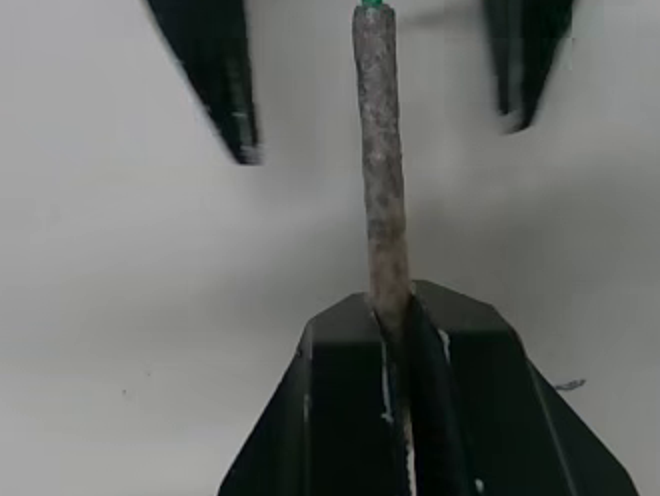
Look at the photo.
- How far away does pixel [475, 193] sit from the point where this was shot? (in mm) Leave out the unit.
= 126
- depth from camera for pixel [647, 345]
(in mm) Leave out the unit.
= 123
- How far off is pixel [475, 193] from pixel [655, 275]? (in mm) Leave out the unit.
= 31
- Give me the range from the camera to pixel [655, 275]. (in mm) Leave out the unit.
= 124
- Depth to pixel [595, 325], please. (in mm) Leave out the unit.
= 124
